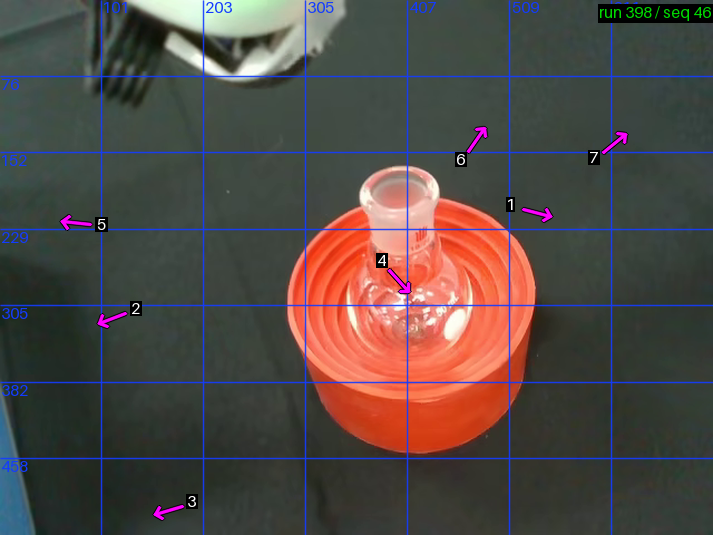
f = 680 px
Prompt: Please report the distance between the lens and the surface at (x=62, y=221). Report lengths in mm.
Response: 376 millimeters

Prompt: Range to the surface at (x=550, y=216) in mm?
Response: 337 millimeters

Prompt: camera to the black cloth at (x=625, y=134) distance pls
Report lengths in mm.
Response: 365 millimeters

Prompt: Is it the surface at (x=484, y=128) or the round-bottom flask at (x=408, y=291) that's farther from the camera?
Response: the surface at (x=484, y=128)

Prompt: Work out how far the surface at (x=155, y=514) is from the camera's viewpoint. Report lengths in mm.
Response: 269 millimeters

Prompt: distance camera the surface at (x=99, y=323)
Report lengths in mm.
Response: 330 millimeters

